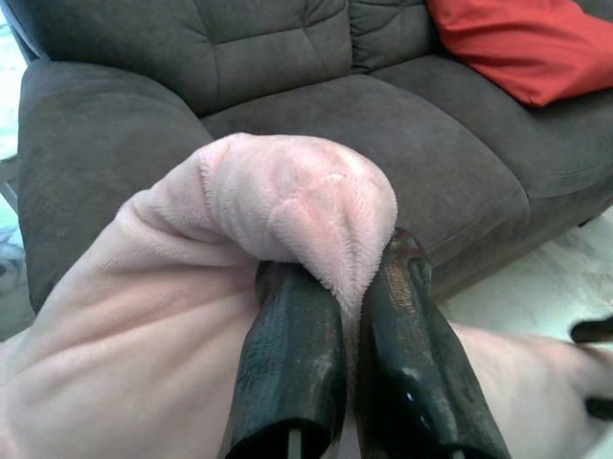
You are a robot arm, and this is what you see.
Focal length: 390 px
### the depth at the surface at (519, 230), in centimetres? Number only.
76.4

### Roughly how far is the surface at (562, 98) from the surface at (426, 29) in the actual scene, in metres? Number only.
0.377

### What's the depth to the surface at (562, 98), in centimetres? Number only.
86.2

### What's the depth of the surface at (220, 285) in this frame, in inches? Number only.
4.3

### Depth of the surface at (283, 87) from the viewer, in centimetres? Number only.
87.9

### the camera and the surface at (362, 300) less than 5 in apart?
Yep.

